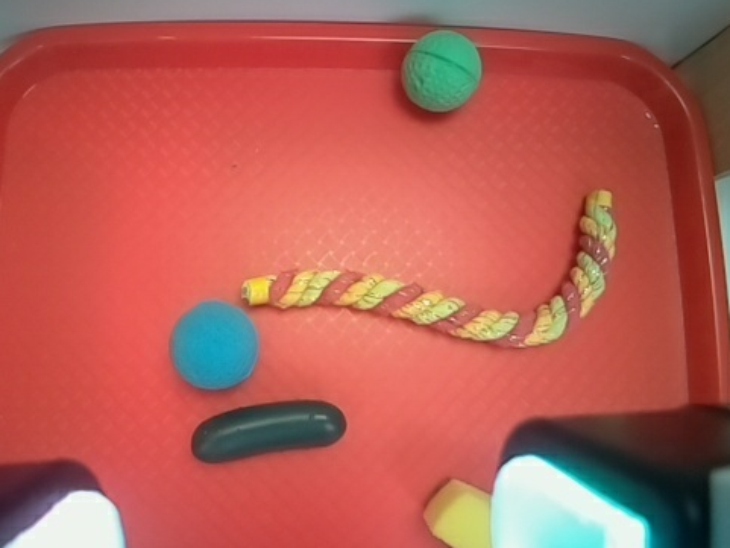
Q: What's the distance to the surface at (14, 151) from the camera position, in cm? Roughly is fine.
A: Roughly 25 centimetres
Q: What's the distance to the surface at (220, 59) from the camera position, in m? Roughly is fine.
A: Roughly 0.27 metres
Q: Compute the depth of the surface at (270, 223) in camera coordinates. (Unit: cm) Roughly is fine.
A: Roughly 27 centimetres
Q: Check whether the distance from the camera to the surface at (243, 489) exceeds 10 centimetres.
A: Yes
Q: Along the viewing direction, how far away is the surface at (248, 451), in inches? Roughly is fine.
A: Roughly 9 inches
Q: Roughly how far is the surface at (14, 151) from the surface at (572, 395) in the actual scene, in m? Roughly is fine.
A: Roughly 0.33 metres
